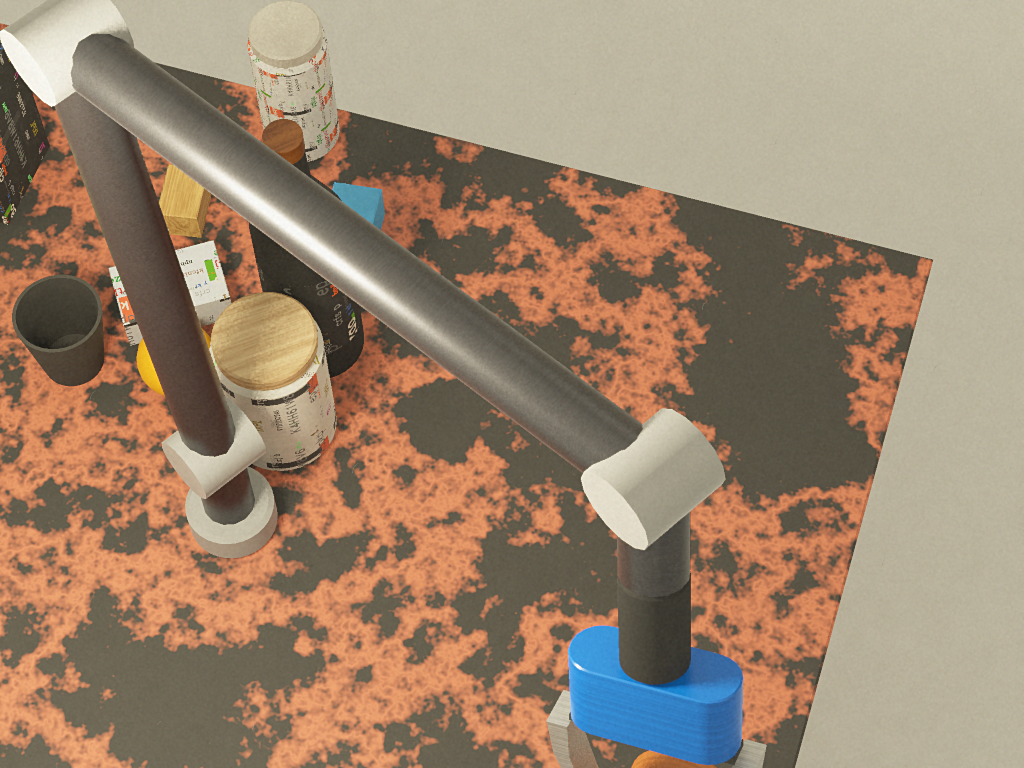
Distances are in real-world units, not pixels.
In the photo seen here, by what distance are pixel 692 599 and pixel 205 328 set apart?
0.47 meters

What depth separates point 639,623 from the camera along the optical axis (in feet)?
4.44

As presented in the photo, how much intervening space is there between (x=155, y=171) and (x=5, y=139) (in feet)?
0.47

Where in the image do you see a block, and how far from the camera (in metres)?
(183, 203), 2.033 metres

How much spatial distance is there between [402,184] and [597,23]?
1093mm

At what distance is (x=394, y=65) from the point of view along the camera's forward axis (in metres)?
3.08

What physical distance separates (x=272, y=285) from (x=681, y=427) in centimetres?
64.2

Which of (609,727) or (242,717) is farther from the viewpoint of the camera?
(242,717)

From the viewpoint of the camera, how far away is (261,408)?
1843mm

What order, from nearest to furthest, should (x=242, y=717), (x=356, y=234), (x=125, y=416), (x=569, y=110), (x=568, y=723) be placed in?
(x=356, y=234)
(x=568, y=723)
(x=242, y=717)
(x=125, y=416)
(x=569, y=110)

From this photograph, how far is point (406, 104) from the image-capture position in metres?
3.05

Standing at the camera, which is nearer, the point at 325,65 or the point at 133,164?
the point at 133,164

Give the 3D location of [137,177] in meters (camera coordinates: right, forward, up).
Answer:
(-0.238, 1.513, 0.131)

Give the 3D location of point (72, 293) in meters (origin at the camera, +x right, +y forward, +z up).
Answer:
(-0.362, 1.961, 0.075)

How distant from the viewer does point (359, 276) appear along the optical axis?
1.34m

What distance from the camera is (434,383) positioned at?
6.498 ft

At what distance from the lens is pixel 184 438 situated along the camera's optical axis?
1770 mm

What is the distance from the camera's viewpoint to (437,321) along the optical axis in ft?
4.36
